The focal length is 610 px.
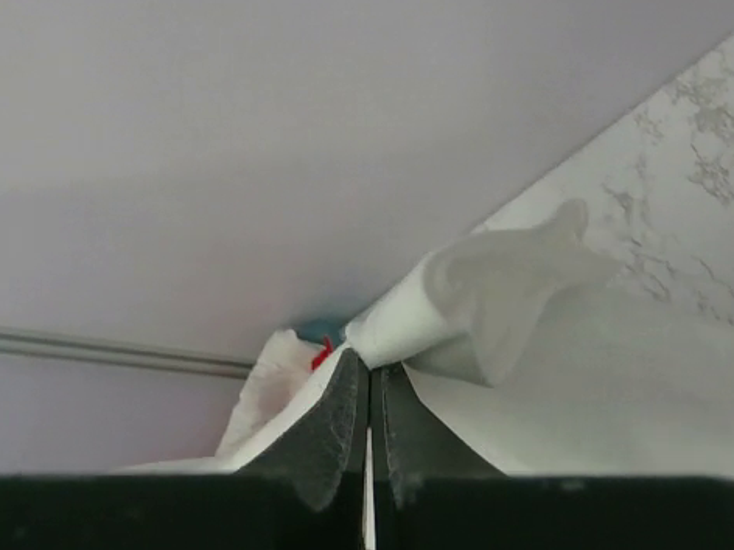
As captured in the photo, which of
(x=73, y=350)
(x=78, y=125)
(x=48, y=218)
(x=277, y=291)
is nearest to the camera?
(x=78, y=125)

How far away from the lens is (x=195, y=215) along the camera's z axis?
2.181 ft

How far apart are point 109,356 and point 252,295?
10.53 inches

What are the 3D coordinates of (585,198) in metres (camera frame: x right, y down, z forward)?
(0.217, -0.076, 0.597)

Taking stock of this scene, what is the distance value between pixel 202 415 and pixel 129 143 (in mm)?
551

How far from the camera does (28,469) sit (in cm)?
81.6

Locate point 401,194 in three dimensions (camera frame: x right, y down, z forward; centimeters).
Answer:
(3.9, -8.8, 66.7)

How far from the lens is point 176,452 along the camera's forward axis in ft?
3.07

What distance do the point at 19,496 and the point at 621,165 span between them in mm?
606

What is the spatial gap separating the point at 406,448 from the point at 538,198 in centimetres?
60.2

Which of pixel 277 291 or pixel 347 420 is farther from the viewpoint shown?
pixel 277 291

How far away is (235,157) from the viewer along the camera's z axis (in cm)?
58.8

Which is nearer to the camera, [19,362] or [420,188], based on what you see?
[420,188]

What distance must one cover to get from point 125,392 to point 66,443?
110 mm

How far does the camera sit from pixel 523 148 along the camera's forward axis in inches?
24.14

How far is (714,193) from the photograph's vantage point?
0.49 metres

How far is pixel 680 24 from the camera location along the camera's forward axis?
1.599 ft

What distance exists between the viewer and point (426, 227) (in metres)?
0.73

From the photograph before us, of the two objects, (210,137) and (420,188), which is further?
(420,188)

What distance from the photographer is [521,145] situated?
60.8 cm

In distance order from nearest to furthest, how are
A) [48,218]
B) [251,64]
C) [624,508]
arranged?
[624,508], [251,64], [48,218]

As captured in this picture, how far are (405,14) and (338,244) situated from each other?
1.092 ft

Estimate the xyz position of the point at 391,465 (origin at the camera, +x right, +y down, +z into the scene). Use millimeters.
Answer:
(3, 25, 80)
